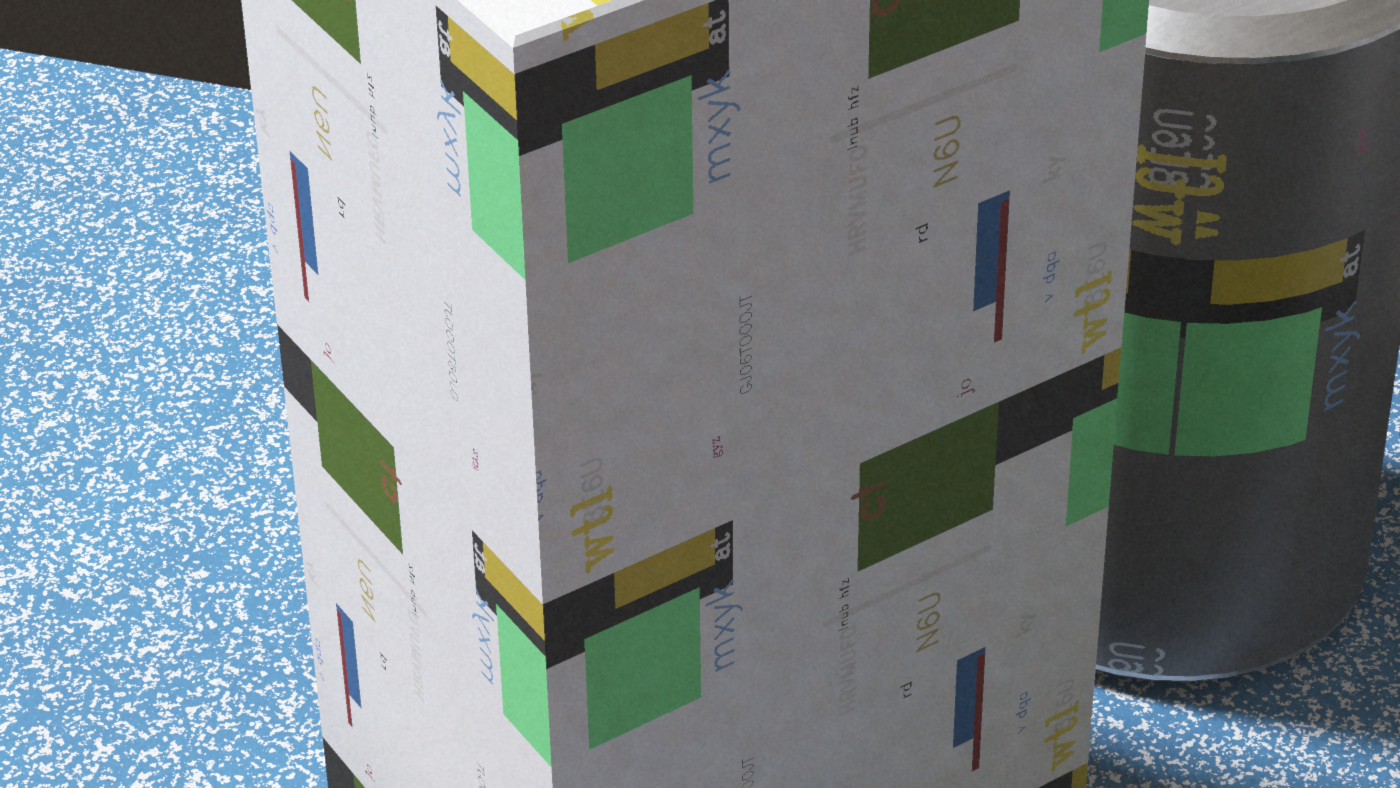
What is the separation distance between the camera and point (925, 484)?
0.43m

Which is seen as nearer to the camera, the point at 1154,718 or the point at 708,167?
the point at 708,167

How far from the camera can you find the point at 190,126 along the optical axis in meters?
0.67

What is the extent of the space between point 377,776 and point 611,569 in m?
0.08

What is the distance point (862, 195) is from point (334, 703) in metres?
0.13

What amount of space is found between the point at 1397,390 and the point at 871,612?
0.19 m

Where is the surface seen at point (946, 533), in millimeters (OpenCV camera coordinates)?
(31, 18, 440)

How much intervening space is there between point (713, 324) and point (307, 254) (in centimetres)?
6.0

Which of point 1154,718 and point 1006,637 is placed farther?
point 1154,718

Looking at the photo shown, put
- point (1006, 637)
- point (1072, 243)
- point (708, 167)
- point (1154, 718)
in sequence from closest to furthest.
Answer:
point (708, 167) → point (1072, 243) → point (1006, 637) → point (1154, 718)

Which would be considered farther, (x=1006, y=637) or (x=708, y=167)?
(x=1006, y=637)

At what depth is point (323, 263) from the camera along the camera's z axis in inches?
16.69

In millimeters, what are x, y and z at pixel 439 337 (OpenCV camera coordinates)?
(-30, -6, 401)

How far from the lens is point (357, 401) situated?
0.43 meters

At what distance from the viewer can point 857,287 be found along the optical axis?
0.41 m

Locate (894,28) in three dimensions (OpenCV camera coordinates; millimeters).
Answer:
(21, -40, 386)

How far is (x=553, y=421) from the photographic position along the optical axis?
388 millimetres

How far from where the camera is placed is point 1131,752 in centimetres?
53.2

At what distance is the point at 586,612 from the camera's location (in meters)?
0.41

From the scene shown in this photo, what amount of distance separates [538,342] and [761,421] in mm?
38

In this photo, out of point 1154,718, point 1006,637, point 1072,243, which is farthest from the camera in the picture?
point 1154,718

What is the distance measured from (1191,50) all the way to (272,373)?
0.663ft

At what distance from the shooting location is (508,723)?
1.400ft
